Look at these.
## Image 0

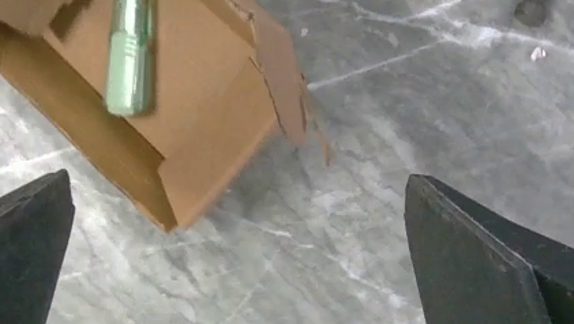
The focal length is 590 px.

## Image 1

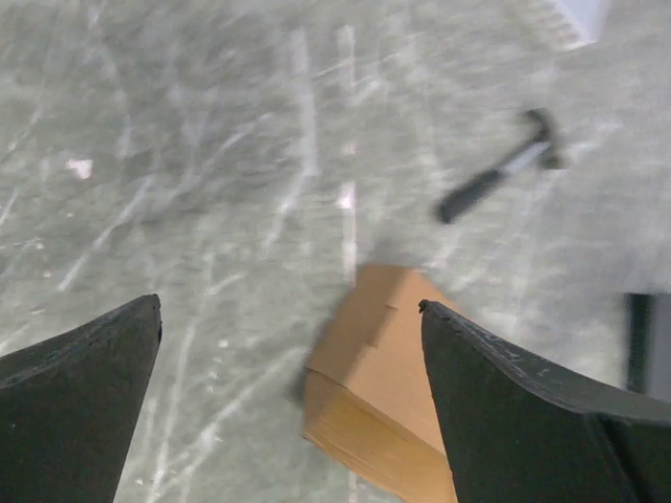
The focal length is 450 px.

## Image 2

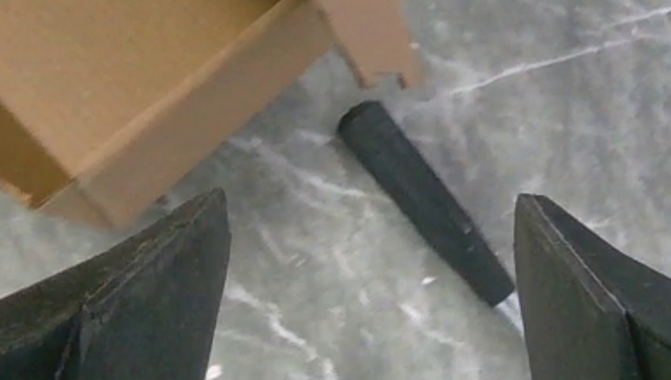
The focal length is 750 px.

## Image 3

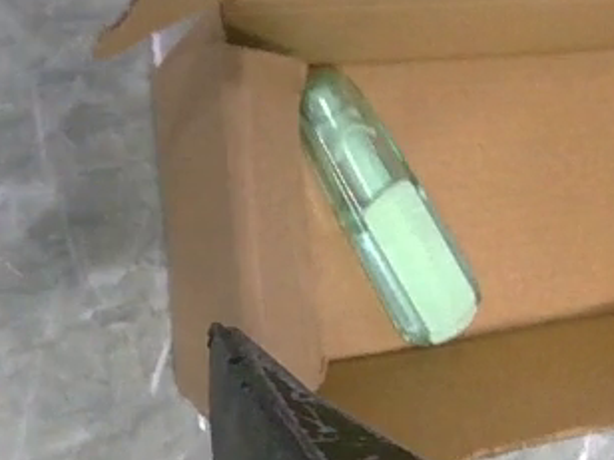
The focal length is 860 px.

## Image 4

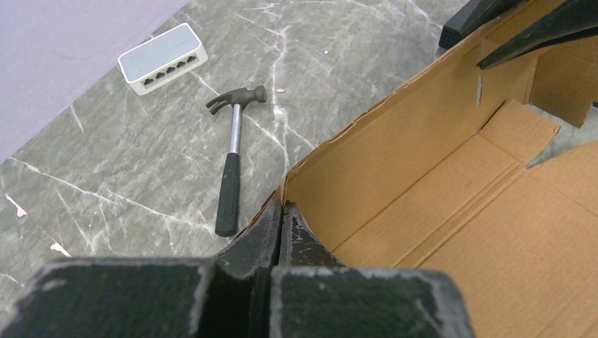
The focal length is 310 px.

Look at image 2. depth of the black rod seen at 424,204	25.1 centimetres
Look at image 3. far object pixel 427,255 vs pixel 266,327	Pixel 427,255
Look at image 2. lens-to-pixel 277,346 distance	24.4 centimetres
